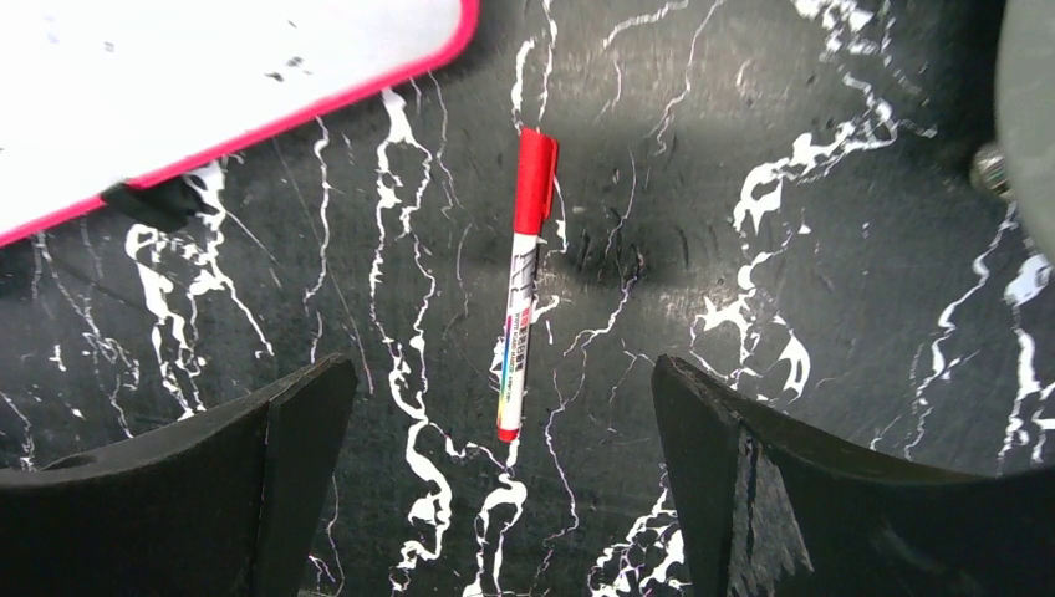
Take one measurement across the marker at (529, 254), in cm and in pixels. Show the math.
Actual size ≈ 13.7 cm
Edge pixels: (514, 439), (539, 134)
Apparent size = √((539 - 514)² + (439 - 134)²) = 306 px
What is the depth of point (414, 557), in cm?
30.0
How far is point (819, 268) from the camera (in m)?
0.21
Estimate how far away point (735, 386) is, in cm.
23.7
